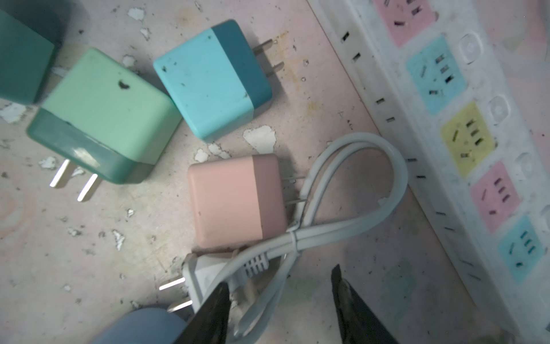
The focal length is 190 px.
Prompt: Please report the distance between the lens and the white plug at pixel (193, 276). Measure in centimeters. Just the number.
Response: 10.3

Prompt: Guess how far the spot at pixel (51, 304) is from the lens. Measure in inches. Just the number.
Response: 4.0

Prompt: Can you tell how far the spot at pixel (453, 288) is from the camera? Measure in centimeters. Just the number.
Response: 16.1

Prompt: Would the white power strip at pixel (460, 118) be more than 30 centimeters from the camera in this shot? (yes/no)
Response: No

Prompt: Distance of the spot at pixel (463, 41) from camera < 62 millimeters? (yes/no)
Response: No

